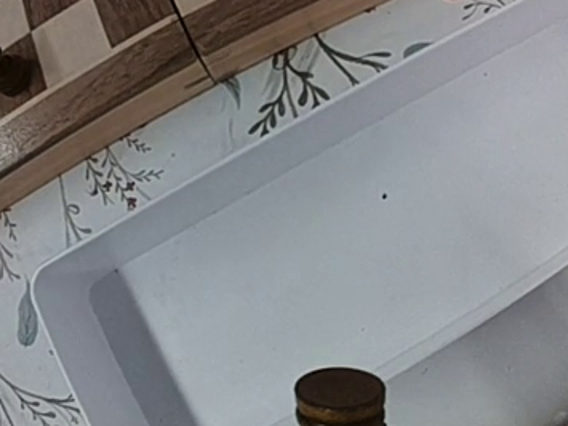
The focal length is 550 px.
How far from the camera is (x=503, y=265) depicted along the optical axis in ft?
0.59

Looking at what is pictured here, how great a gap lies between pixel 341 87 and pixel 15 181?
13.3 centimetres

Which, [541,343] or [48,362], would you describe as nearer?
[541,343]

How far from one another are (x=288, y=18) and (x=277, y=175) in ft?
0.19

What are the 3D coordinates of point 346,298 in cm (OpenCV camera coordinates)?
(2.1, 2.9, 18.5)

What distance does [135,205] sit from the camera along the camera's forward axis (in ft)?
0.67

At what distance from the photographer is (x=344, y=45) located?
206mm

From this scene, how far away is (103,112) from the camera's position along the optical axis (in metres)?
0.19

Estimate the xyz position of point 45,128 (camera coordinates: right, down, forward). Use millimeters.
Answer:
(-89, -30, 189)

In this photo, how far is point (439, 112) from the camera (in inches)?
7.57

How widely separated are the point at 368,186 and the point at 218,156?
58 mm

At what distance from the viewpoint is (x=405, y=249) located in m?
0.18

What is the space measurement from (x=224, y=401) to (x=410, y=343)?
0.221 feet

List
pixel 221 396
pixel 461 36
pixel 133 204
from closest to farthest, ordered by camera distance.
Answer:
pixel 461 36, pixel 221 396, pixel 133 204

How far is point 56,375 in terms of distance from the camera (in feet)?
0.64

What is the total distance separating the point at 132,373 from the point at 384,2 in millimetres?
173

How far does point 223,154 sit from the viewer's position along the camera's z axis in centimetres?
20.4

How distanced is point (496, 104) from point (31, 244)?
19.2cm

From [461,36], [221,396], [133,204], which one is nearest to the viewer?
[461,36]

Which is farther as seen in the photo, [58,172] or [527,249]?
[58,172]

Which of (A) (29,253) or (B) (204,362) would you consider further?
(A) (29,253)

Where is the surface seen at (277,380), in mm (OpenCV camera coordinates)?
(-3, 58, 183)

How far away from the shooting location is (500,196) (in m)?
0.18
